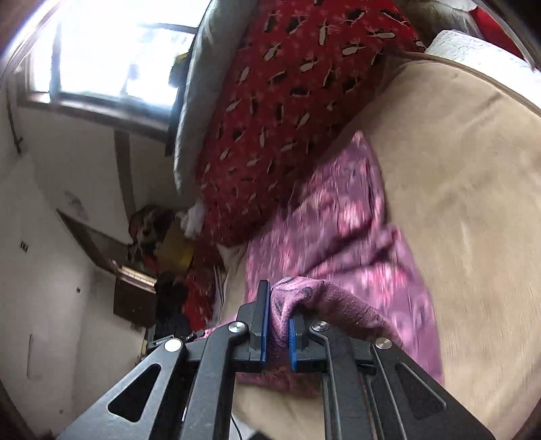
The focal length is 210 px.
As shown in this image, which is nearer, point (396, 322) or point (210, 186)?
point (396, 322)

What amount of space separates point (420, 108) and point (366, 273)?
205 millimetres

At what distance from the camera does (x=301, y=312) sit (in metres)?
0.09

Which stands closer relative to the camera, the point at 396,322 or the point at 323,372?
the point at 323,372

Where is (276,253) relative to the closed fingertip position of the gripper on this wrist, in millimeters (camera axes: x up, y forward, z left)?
(-6, 246, -9)

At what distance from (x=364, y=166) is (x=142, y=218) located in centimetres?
122.7

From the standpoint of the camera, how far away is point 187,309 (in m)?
1.04

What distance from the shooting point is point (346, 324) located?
0.340 ft

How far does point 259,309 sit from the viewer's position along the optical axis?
88mm

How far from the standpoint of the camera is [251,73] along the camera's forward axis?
0.33m

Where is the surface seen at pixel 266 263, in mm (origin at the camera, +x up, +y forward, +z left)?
(-66, 401, 10)

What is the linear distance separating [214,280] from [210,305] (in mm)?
143

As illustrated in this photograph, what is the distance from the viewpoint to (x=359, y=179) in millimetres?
229

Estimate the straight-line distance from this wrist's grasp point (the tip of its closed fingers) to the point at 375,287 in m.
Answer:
0.11

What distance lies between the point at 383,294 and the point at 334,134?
1.242 ft

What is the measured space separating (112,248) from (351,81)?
103.47 inches

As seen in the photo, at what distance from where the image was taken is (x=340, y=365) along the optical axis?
53 mm

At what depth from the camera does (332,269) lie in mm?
235

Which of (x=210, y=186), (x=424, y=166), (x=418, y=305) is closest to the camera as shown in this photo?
(x=418, y=305)

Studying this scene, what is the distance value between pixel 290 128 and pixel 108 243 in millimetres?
2379

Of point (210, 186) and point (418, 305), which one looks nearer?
point (418, 305)

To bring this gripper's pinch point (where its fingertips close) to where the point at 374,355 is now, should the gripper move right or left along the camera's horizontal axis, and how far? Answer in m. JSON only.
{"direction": "right", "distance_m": 0.035}

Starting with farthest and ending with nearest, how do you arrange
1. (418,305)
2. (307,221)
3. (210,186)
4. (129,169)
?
(129,169) → (210,186) → (307,221) → (418,305)

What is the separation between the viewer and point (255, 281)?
0.42 m

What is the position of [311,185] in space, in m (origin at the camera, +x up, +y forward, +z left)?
(0.075, 0.342, -0.069)

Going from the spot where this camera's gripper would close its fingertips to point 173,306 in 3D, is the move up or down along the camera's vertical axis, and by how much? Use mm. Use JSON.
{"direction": "down", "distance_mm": 412}

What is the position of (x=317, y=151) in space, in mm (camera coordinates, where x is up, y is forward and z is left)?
(189, 466, -111)
